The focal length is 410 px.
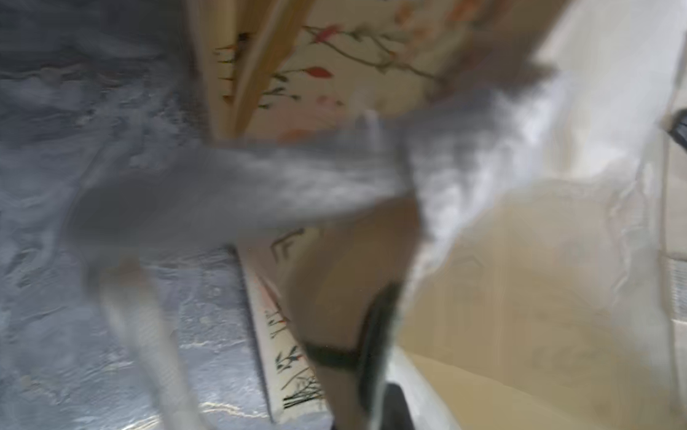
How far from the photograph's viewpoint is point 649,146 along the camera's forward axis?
245 mm

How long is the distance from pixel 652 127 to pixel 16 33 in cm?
41.9

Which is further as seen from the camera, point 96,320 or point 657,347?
point 96,320

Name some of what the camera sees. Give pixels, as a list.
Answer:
- dangling handle (251, 186)

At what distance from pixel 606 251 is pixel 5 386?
38.6 cm

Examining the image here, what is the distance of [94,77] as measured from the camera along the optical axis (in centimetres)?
31.5

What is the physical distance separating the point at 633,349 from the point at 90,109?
0.399m

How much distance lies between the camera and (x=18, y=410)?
278mm

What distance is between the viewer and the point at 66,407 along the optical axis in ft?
0.951

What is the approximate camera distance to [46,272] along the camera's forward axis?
0.291 metres

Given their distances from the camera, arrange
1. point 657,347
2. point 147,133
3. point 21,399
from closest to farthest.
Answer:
point 657,347 < point 21,399 < point 147,133

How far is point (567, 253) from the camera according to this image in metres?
0.263

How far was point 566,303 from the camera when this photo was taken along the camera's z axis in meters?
0.262

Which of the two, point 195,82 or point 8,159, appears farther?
point 195,82

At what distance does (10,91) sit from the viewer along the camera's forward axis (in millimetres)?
292

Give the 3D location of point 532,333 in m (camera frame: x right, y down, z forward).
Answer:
(0.129, 0.074, 0.267)

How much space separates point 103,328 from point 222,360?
85 millimetres

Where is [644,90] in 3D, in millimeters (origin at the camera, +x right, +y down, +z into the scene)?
(174, -67, 219)
